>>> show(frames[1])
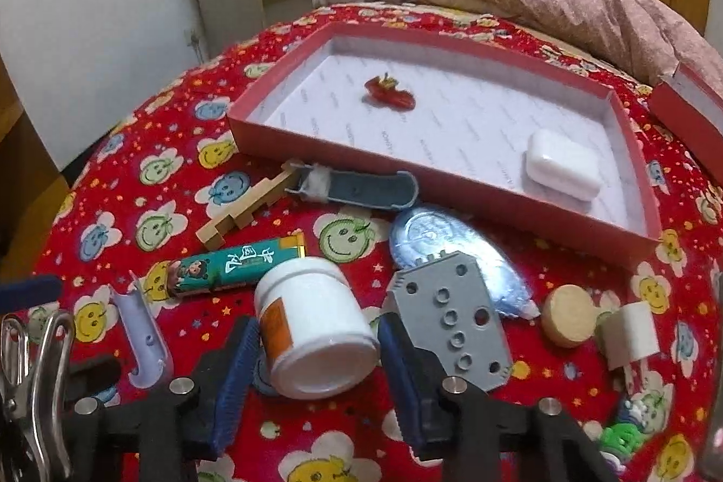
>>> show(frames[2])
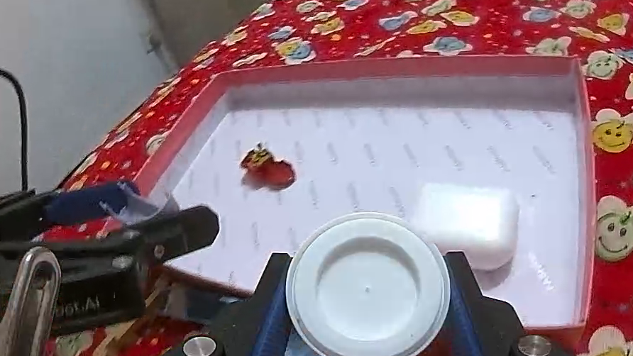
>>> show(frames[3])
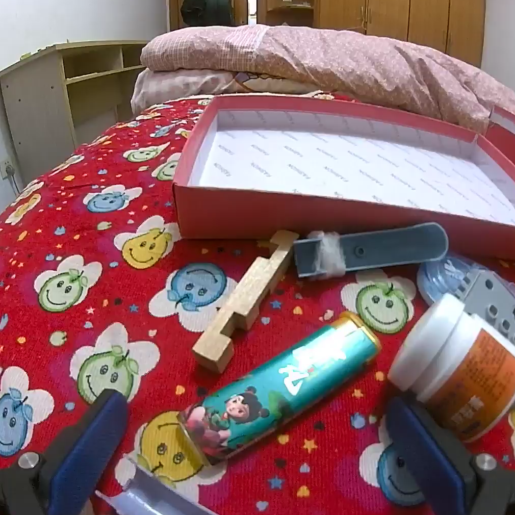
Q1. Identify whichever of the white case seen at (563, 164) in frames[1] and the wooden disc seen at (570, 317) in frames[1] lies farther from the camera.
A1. The white case is the more distant one.

